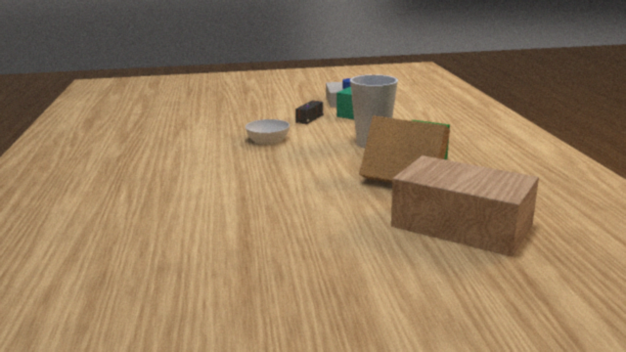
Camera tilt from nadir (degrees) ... 68
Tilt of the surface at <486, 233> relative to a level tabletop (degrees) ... 90
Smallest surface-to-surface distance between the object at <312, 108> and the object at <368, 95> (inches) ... 5
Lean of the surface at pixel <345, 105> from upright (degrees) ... 0
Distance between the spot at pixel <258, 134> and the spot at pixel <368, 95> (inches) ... 8
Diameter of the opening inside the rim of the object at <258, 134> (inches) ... 3
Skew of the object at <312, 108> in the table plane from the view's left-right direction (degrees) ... 62
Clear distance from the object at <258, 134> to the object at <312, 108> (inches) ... 3
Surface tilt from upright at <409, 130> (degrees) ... 32
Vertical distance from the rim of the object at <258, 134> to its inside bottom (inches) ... 1
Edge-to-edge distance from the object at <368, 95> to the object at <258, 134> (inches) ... 5
